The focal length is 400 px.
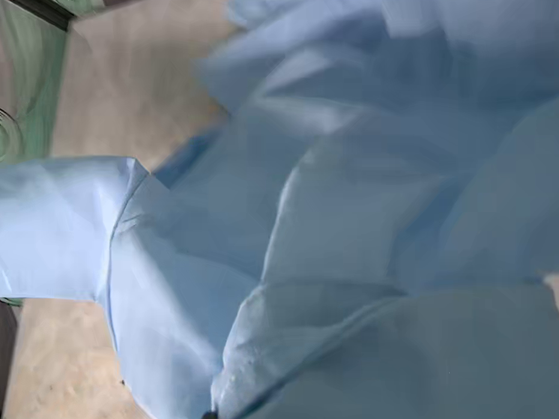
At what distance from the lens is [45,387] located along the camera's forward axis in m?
0.615

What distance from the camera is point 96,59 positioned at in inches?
26.55

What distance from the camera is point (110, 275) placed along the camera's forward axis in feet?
0.677

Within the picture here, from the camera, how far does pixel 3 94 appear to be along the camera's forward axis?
2.218 feet

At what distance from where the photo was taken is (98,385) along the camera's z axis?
0.557 metres

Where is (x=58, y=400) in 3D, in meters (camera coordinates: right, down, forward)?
(-0.348, 0.281, 0.594)

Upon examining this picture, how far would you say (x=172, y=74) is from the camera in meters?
0.574

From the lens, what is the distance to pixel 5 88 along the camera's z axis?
26.68 inches

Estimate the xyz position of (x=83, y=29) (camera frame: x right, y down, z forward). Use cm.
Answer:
(-37.1, -31.8, 71.0)

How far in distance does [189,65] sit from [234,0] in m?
0.101

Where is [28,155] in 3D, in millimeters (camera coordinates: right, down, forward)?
(-491, -97, 724)

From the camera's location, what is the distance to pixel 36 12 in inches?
27.98

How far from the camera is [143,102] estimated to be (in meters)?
0.595
